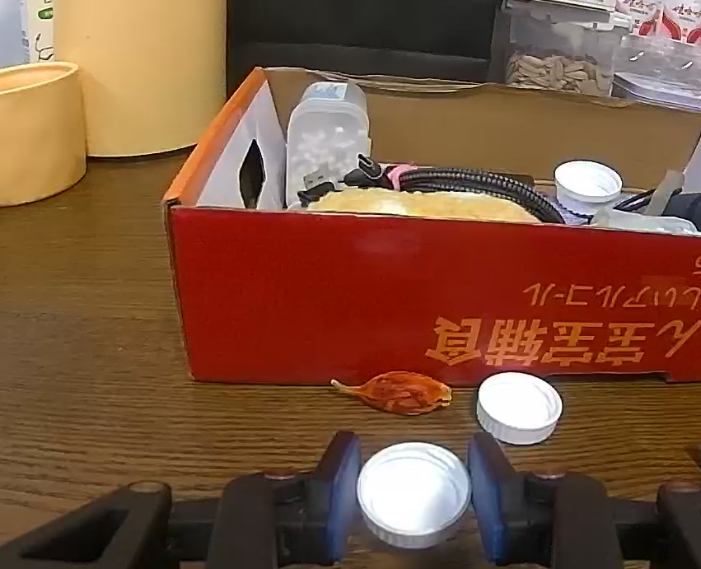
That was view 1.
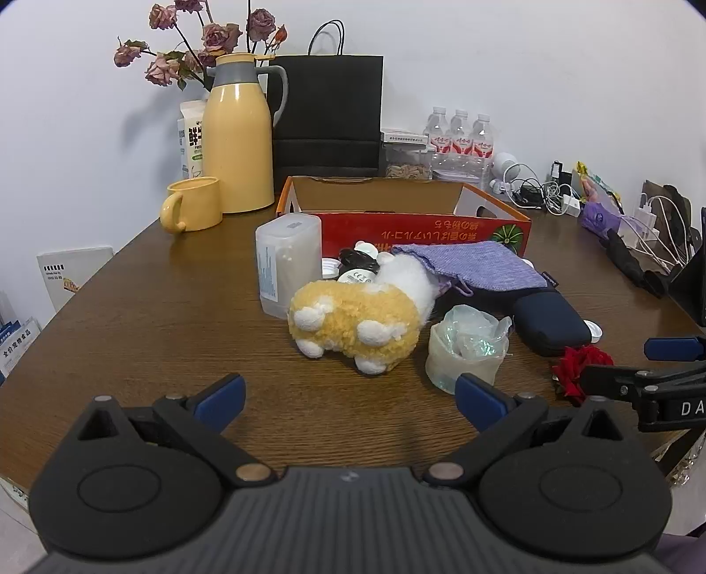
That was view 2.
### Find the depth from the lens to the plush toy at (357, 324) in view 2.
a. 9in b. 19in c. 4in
a

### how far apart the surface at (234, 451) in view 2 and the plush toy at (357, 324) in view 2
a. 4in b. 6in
b

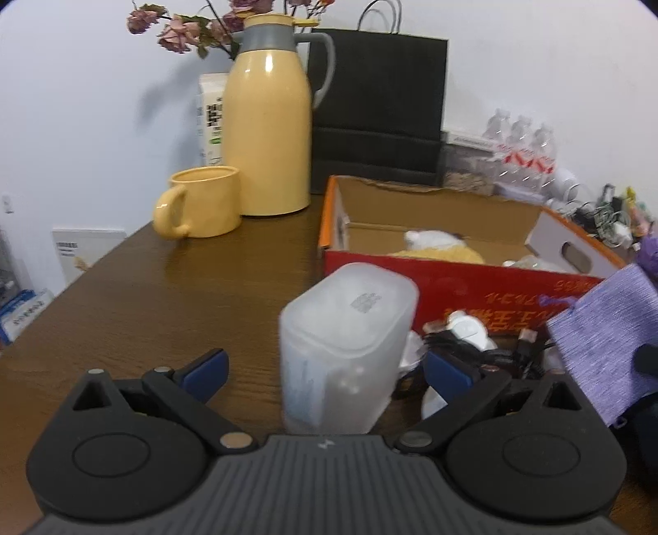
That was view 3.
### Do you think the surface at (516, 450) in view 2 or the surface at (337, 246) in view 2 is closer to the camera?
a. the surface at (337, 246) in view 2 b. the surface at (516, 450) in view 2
b

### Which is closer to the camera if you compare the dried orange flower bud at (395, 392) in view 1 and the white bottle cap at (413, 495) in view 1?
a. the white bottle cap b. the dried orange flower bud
a

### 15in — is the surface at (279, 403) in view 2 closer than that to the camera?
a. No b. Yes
b

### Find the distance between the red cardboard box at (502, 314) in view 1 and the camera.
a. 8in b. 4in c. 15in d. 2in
a

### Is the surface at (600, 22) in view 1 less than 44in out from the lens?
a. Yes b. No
a

